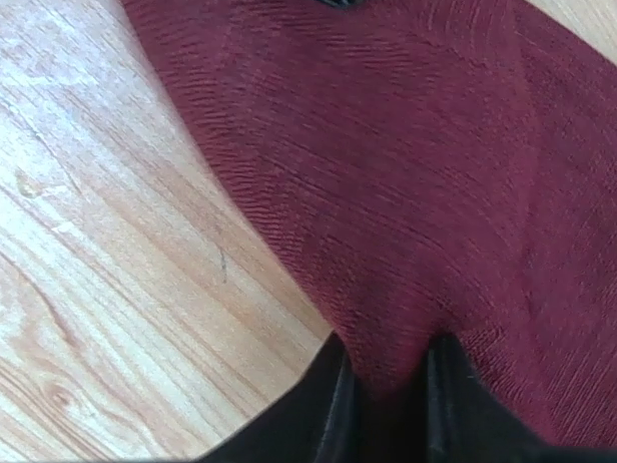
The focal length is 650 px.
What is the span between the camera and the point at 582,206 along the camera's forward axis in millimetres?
148

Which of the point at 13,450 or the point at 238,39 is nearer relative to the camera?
the point at 238,39

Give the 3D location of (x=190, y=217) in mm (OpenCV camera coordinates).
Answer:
(-25, -3, 147)

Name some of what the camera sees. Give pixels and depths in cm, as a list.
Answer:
- napkin (478, 172): 13.9 cm

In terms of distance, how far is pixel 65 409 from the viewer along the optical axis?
0.153 metres

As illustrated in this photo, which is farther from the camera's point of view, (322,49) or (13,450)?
(13,450)

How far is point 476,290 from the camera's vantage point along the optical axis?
0.458 ft

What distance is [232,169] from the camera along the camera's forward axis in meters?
0.139

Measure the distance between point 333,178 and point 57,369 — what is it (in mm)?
76

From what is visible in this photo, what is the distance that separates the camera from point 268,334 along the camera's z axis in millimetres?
153

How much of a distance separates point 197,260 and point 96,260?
2.1 cm

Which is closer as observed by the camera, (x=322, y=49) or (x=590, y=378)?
(x=322, y=49)

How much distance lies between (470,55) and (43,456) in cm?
13.3

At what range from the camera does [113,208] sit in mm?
145

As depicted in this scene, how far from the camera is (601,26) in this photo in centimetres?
14.3

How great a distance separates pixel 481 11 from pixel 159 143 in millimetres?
74

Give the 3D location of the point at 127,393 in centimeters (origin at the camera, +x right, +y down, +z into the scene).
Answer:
(-4.1, 3.8, 15.4)

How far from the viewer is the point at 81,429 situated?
155 millimetres
